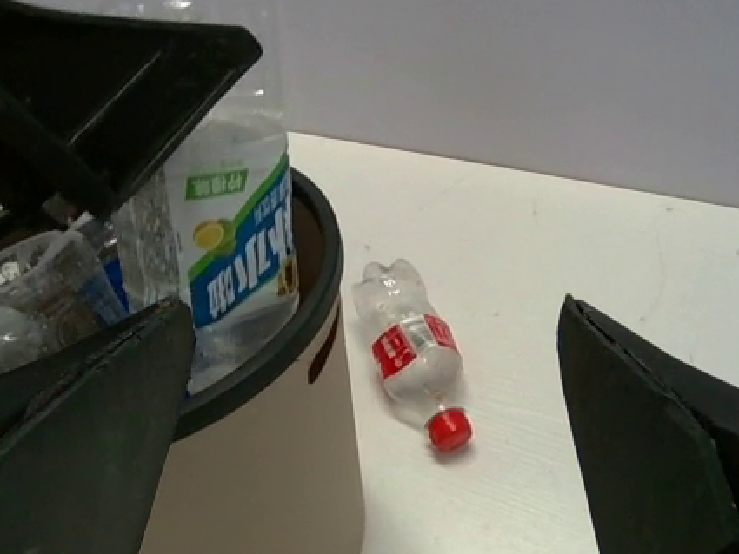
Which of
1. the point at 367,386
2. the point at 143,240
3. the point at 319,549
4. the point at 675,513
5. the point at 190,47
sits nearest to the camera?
the point at 675,513

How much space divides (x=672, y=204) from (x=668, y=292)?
0.422 feet

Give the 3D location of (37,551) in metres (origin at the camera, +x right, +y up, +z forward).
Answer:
(-0.043, -0.035, 0.091)

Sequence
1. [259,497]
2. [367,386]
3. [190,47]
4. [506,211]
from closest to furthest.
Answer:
[190,47]
[259,497]
[367,386]
[506,211]

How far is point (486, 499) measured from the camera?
0.474 metres

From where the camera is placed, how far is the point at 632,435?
0.337ft

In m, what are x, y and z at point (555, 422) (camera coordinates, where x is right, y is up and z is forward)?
(0.140, -0.109, 0.510)

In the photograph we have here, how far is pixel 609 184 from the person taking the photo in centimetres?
70.6

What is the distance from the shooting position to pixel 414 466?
49.8 centimetres

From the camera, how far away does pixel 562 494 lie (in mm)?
469

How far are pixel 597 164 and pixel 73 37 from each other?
59.1 cm

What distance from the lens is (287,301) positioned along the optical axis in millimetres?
285

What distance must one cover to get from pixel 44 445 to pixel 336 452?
0.899ft

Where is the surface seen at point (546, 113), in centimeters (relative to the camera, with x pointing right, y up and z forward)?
(18.3, 16.8, 68.5)

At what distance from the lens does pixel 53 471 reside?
9.4cm

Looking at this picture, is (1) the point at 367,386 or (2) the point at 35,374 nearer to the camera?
(2) the point at 35,374

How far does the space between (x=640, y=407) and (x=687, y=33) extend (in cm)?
58.2

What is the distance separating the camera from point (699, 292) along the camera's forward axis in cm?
58.5

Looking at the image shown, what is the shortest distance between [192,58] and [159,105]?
0.020 m

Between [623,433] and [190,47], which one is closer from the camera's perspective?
[623,433]

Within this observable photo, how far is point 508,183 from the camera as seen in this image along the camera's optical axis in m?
0.724

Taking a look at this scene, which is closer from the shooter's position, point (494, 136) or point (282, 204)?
point (282, 204)

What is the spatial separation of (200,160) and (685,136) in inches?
21.52
